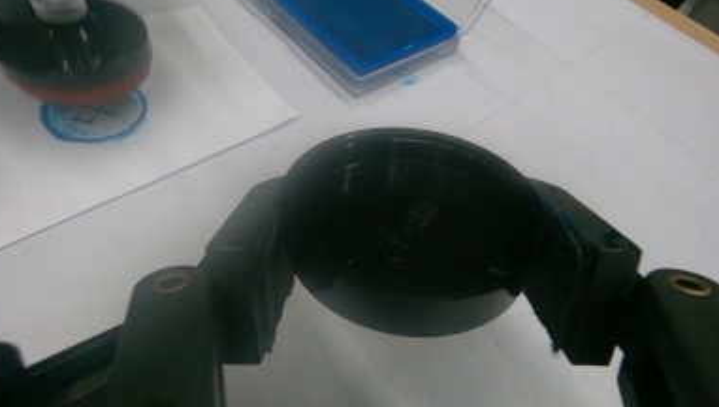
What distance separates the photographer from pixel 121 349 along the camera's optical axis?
55 mm

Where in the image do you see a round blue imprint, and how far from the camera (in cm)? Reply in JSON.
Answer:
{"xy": [96, 121], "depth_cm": 18.0}

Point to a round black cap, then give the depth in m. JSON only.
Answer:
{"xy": [409, 228], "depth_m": 0.102}

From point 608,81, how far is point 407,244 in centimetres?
25.5

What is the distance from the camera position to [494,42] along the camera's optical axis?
0.903 ft

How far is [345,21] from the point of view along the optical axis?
0.758ft

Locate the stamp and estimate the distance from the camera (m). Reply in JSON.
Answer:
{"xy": [68, 53], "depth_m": 0.143}

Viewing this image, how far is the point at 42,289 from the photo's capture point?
0.456 feet

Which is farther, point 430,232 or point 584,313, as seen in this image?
point 430,232

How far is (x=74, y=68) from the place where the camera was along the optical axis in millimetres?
144

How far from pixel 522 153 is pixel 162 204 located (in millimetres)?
176

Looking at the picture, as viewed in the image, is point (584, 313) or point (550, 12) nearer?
point (584, 313)

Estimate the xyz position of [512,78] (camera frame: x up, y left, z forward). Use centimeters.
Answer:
(8.0, -9.8, 25.6)

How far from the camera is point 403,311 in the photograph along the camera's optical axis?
0.079 metres

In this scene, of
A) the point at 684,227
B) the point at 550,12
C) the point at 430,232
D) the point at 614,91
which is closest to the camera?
the point at 430,232

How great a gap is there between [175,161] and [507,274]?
14.5 centimetres

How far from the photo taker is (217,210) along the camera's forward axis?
16.6 cm

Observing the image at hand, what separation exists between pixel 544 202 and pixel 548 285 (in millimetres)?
18

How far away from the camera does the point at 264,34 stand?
23.5 cm

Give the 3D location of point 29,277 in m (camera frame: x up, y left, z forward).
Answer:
(-0.025, 0.111, 0.140)
